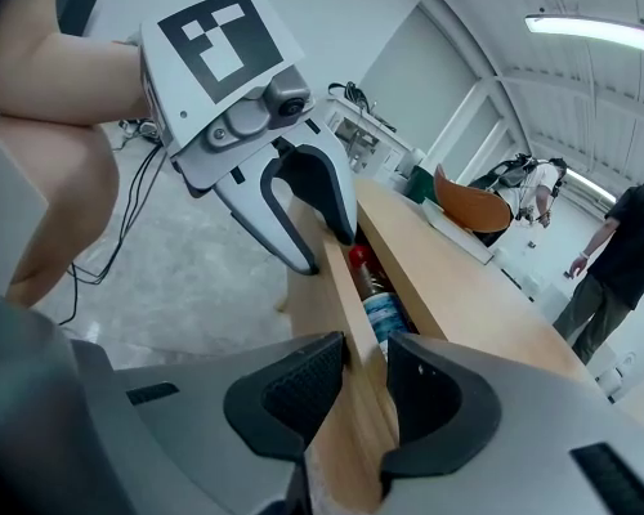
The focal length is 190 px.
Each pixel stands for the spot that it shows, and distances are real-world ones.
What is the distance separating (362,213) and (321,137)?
0.093 metres

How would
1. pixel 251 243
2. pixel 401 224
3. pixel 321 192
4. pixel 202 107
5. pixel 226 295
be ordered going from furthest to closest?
1. pixel 251 243
2. pixel 226 295
3. pixel 401 224
4. pixel 321 192
5. pixel 202 107

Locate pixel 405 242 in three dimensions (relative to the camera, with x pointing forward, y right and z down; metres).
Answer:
(0.189, 0.086, -0.015)

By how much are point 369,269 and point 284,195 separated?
1223 mm

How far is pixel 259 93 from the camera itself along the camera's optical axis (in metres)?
0.094

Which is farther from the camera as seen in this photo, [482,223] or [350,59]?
[350,59]

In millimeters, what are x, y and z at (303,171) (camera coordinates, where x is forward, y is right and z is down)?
(170, -19, -78)

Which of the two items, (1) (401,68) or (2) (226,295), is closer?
(2) (226,295)

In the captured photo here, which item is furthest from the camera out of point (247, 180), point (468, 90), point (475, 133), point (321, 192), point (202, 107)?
point (475, 133)

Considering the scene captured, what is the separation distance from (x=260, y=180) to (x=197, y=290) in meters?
0.544

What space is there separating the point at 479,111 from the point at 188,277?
4.203 meters

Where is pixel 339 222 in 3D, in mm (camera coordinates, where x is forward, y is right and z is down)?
(168, 15, -31)

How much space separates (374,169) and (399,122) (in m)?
1.141

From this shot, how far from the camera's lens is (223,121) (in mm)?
97

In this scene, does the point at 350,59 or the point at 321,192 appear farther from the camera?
the point at 350,59

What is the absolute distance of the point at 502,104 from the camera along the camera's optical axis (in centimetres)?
185.5

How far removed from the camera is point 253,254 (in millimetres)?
745

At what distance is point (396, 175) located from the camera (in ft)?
8.804

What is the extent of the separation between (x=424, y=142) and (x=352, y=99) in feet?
5.427

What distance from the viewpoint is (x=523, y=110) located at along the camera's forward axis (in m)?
1.671

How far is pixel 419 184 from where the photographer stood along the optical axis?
7.600 ft

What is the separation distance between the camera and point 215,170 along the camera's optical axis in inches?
4.33

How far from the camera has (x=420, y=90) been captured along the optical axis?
1869 millimetres
